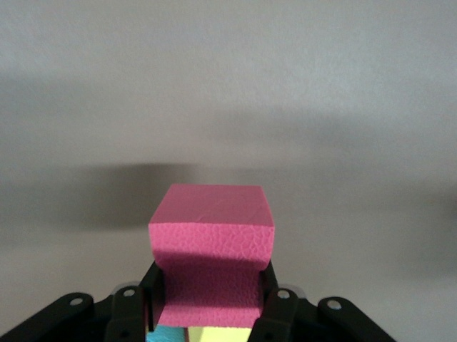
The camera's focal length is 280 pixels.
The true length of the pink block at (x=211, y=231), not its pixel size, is eight centimetres.
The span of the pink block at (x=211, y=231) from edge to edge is six centimetres.
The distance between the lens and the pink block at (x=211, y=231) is thirteen centimetres.
